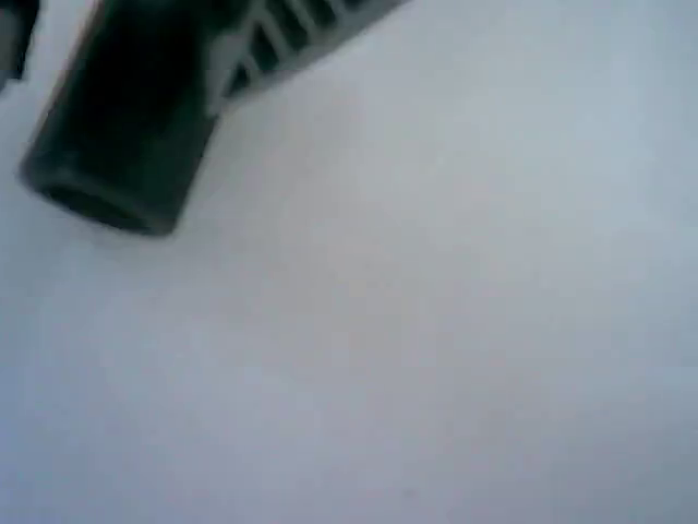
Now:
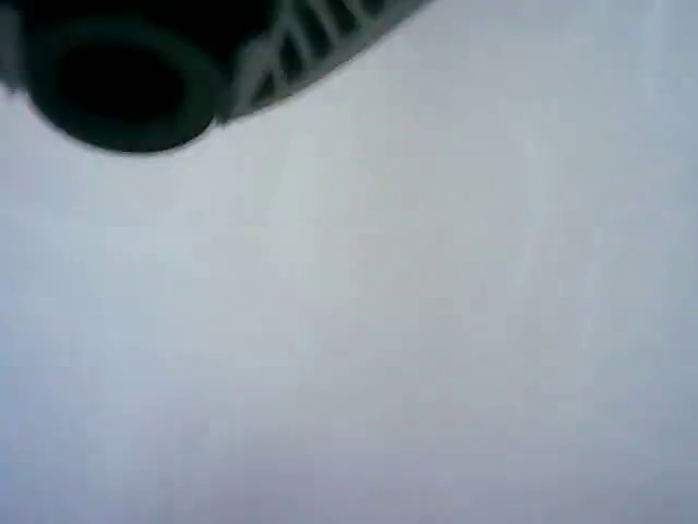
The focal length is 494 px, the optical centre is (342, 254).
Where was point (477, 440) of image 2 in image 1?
out of view
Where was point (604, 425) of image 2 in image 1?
out of view
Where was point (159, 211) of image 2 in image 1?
[167, 330]
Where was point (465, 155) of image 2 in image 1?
[602, 244]
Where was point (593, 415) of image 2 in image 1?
out of view
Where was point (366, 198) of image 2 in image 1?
[456, 306]
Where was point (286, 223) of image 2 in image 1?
[341, 343]
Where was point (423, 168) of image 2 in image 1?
[540, 264]
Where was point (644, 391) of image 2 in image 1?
out of view
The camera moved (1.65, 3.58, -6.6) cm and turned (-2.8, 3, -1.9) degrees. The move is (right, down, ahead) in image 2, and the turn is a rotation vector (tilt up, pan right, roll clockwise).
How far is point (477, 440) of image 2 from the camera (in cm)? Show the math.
Match in image 1: out of view, so can't triangulate
Depth by eye ≈ 24.7 cm
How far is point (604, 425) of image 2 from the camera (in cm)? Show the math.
Match in image 1: out of view, so can't triangulate
Depth by eye ≈ 24.2 cm
